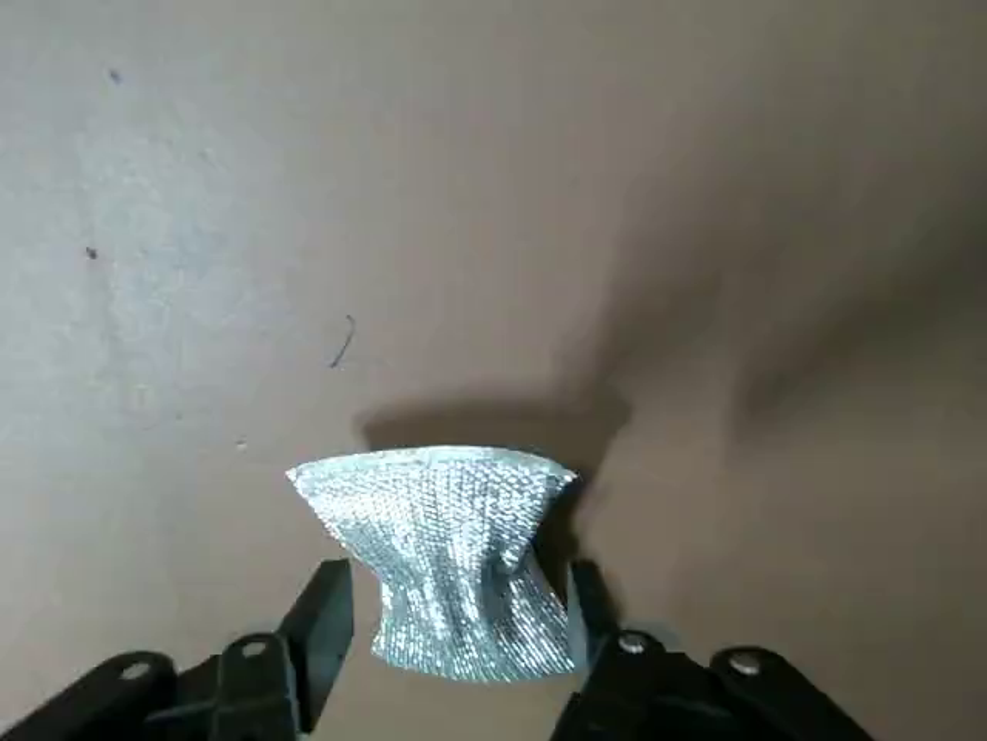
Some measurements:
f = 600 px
Prompt: Quick one: gripper-relative move to the silver shiny cloth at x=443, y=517, all three components? Answer in a sentence.
Response: In the tool frame, the silver shiny cloth is offset from the fingertips by 0.3 in to the left, 0.2 in up and 1.4 in forward.

